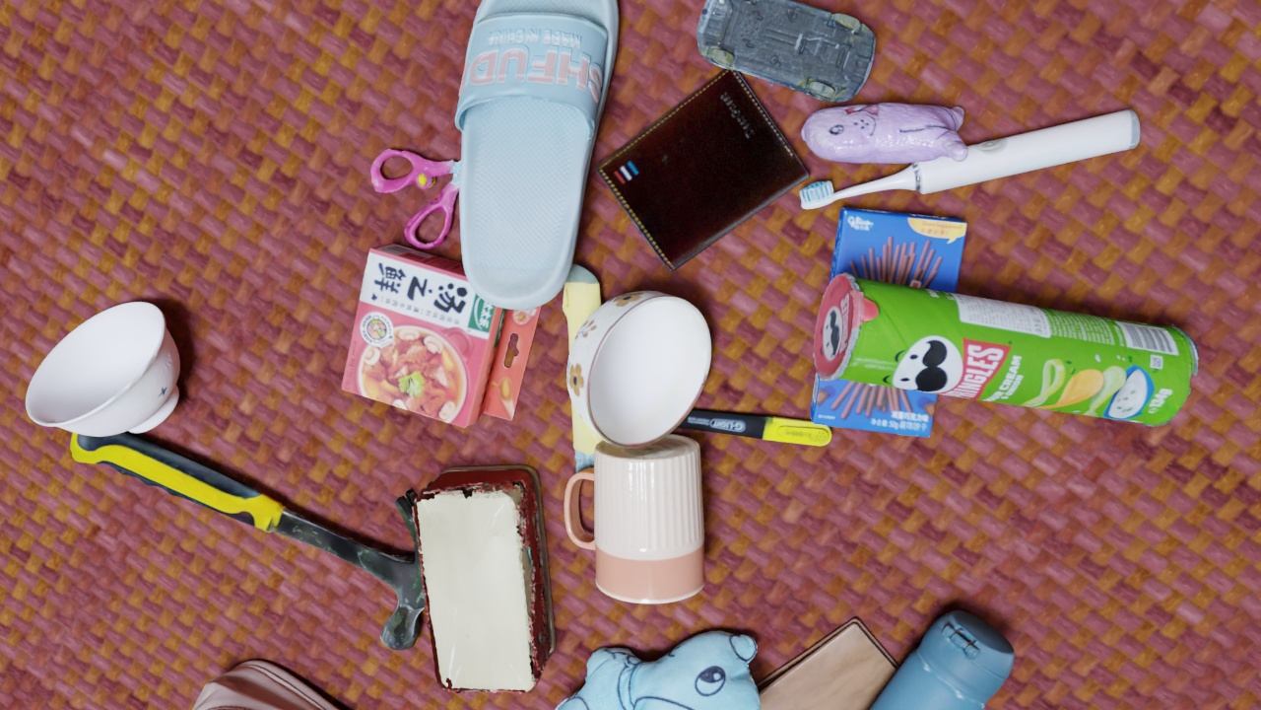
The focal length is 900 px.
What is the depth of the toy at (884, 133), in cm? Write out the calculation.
Endpoints: (801, 133), (958, 133)
Actual size: about 10.5 cm
Apparent size = 958 - 801 = 157 px
Depth = focal length * actual size / apparent size = 900 * 10.5 / 157 = 60.2 cm
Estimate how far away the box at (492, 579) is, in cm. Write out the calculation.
Endpoints: (472, 467), (496, 691)
Actual size: about 17.5 cm
Apparent size = sqrt((496 - 472)^2 + (691 - 467)^2) = 225 px
Depth = focal length * actual size / apparent size = 900 * 17.5 / 225 = 70.0 cm
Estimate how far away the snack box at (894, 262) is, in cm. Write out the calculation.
Endpoints: (906, 213), (871, 432)
Actual size: about 15.8 cm
Apparent size = sqrt((906 - 871)^2 + (432 - 213)^2) = 222 px
Depth = focal length * actual size / apparent size = 900 * 15.8 / 222 = 64.1 cm
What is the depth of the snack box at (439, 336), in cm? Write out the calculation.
Endpoints: (354, 317), (526, 360)
Actual size: about 13.4 cm
Apparent size = sqrt((526 - 354)^2 + (360 - 317)^2) = 177 px
Depth = focal length * actual size / apparent size = 900 * 13.4 / 177 = 68.1 cm
